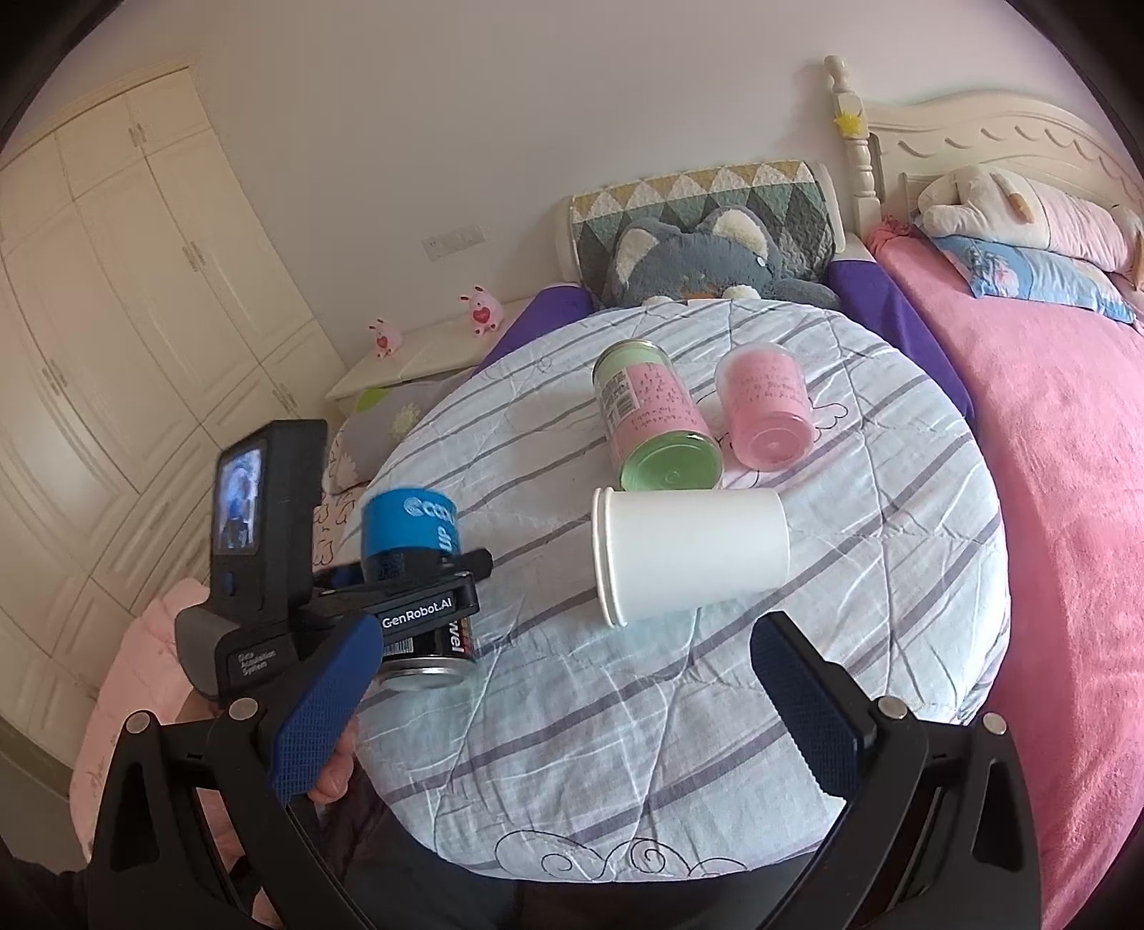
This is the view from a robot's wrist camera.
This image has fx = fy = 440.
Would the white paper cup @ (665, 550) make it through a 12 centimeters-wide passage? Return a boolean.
true
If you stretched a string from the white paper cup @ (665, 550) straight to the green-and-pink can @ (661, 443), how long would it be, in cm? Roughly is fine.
7 centimeters
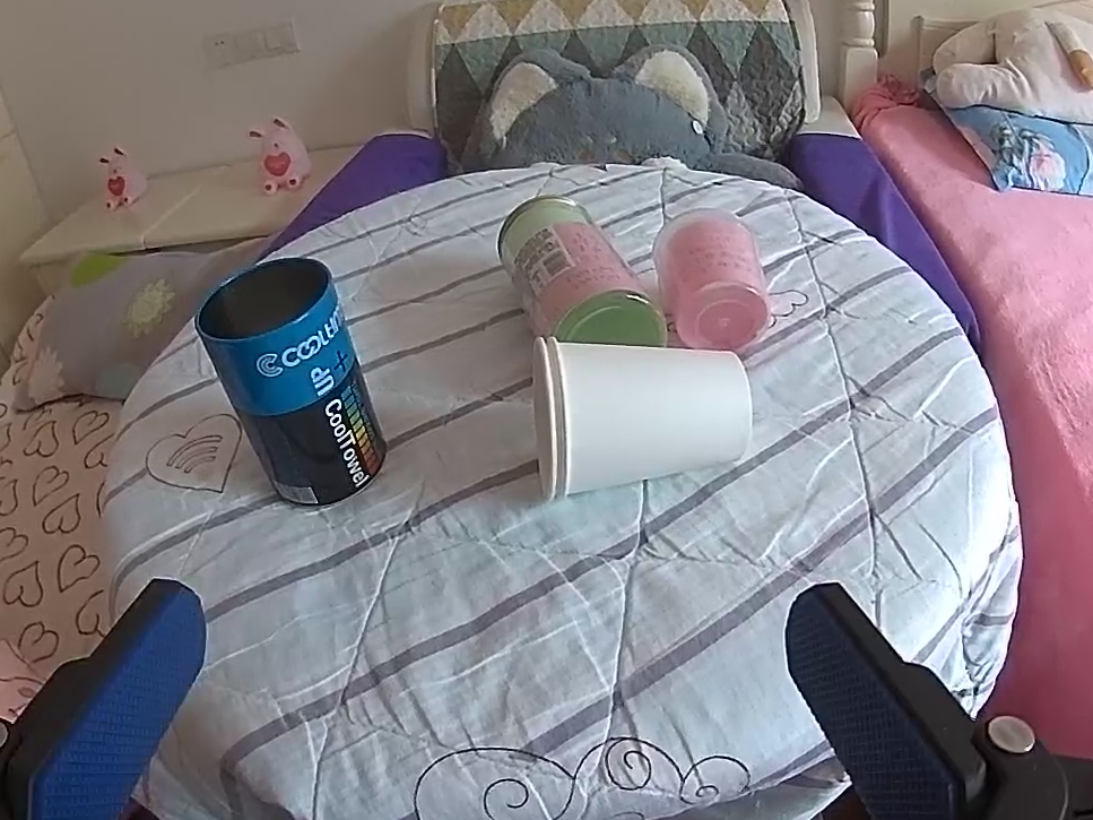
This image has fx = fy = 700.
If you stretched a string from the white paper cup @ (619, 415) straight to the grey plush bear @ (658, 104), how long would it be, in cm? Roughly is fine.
88 centimeters
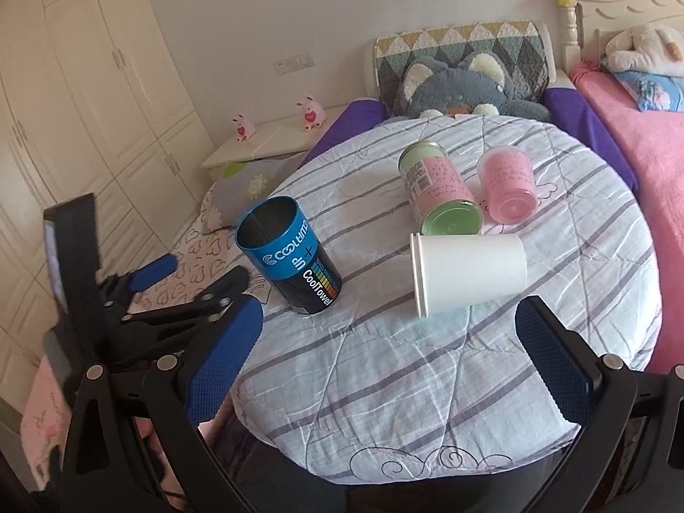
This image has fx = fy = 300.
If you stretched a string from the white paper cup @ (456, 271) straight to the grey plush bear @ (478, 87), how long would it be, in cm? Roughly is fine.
86 centimeters
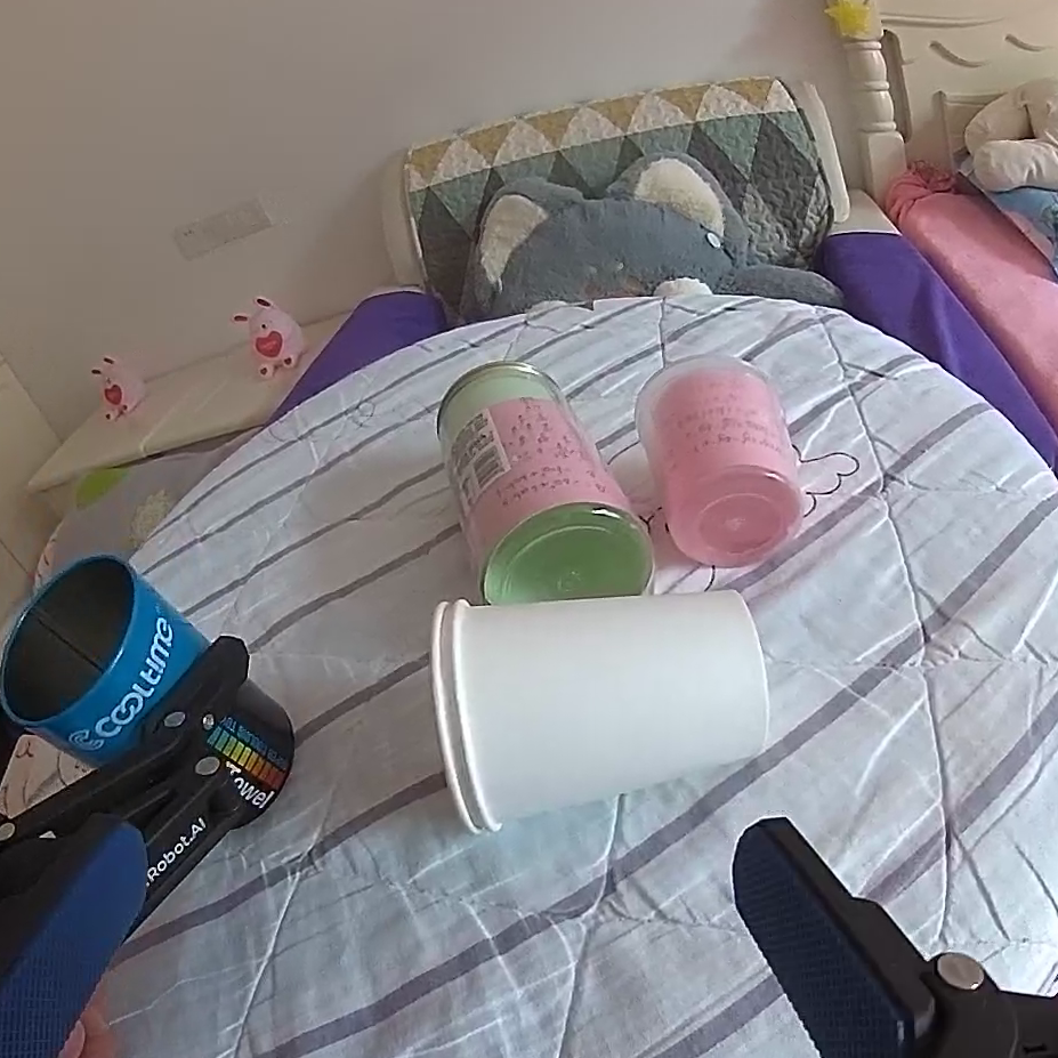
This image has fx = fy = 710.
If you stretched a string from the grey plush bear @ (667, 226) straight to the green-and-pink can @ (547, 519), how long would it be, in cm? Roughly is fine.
80 centimeters
